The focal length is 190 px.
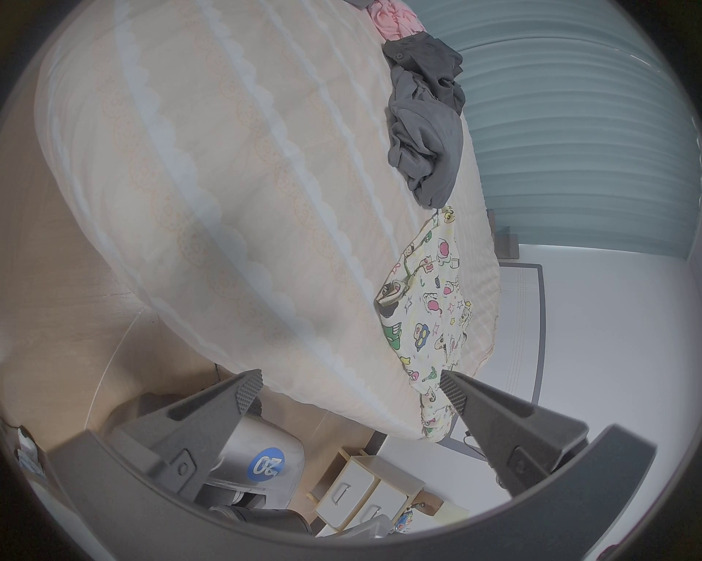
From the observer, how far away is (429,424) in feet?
1.372

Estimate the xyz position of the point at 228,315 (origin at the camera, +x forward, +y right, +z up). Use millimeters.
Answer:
(117, -84, -24)

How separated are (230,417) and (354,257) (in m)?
0.159

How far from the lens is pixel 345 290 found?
7.18 inches

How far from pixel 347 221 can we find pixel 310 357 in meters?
0.132

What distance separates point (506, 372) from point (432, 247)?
118.7 centimetres

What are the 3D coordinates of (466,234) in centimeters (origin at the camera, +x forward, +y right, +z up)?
(58.6, 40.2, 16.3)

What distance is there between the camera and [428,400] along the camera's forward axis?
372 mm

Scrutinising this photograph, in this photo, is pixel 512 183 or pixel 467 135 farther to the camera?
pixel 512 183

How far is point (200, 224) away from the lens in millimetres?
94

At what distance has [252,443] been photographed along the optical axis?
0.281m

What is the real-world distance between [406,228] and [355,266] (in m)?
0.123

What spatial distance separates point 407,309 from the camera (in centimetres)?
24.1

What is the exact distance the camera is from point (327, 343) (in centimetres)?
17.4

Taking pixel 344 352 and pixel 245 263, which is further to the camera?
pixel 344 352

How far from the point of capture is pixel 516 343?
3.175ft

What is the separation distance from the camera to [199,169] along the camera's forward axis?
86 mm

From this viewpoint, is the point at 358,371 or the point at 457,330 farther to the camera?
the point at 457,330

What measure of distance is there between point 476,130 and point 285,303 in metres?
1.730

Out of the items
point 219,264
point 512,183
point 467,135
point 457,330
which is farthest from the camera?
point 512,183

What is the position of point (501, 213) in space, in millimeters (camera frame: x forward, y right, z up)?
(1420, 1402, 630)

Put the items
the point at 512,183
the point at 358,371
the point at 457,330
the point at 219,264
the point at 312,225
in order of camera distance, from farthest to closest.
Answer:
the point at 512,183 > the point at 457,330 > the point at 358,371 > the point at 312,225 > the point at 219,264

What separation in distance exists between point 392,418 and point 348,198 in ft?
1.213
